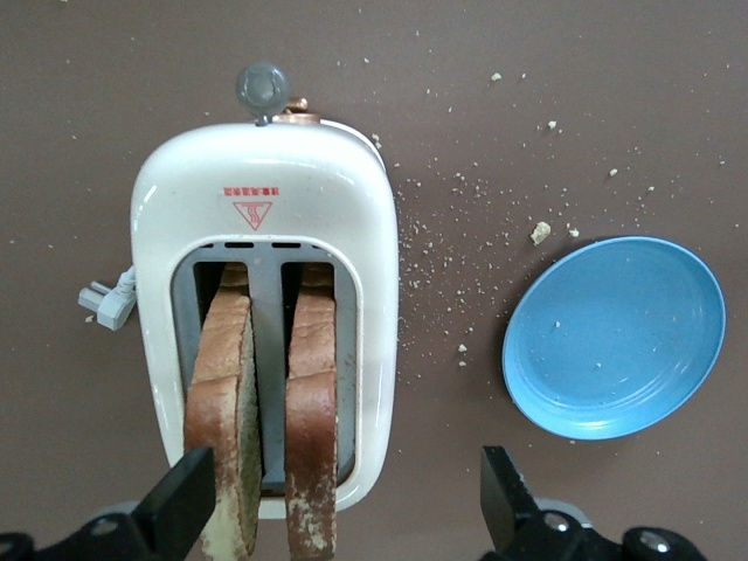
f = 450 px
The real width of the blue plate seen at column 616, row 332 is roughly 19.6 cm.
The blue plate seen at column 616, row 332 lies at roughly 41.2 cm from the camera.
